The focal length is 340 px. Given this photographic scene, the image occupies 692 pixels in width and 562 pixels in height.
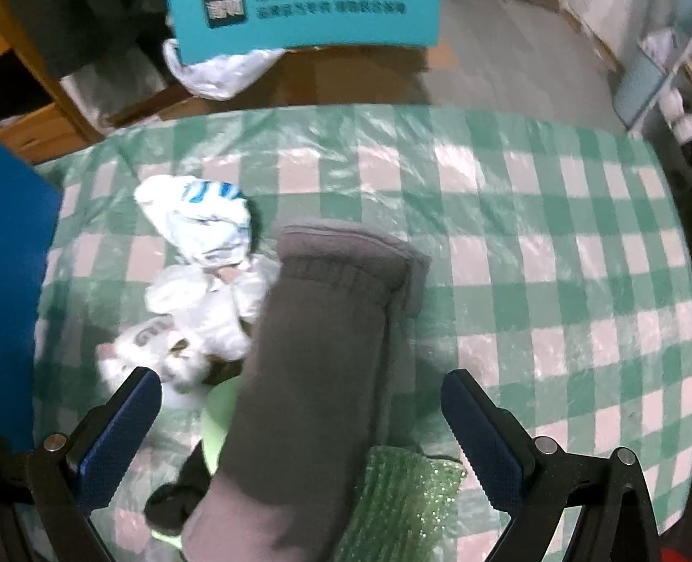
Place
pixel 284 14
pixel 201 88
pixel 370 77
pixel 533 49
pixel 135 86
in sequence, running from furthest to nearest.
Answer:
pixel 533 49, pixel 135 86, pixel 370 77, pixel 201 88, pixel 284 14

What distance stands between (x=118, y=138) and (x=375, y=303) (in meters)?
0.262

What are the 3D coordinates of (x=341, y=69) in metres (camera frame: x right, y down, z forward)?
(0.002, -0.301, 0.415)

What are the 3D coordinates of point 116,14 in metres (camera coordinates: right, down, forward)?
(-0.325, -0.406, 0.293)

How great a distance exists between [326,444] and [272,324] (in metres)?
0.063

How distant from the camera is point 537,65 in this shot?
0.825 metres

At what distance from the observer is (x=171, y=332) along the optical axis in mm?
169

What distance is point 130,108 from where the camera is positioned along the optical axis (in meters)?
0.587

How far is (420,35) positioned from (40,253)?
1.651 feet

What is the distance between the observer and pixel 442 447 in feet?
0.639

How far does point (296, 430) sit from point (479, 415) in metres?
0.085

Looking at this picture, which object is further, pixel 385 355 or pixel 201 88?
pixel 201 88

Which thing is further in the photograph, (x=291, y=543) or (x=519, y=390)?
(x=519, y=390)

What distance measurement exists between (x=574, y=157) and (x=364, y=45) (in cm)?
29.8

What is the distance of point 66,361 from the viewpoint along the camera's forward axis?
7.04 inches

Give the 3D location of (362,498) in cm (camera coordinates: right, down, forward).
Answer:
(1.2, 11.4, 15.1)

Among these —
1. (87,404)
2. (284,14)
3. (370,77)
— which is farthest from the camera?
(370,77)

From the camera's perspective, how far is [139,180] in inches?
8.89

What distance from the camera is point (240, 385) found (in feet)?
0.495

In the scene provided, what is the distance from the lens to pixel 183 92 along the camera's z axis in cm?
56.4

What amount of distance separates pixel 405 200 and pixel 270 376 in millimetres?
157

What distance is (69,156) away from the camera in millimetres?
241

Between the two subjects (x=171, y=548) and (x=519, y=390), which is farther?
(x=519, y=390)
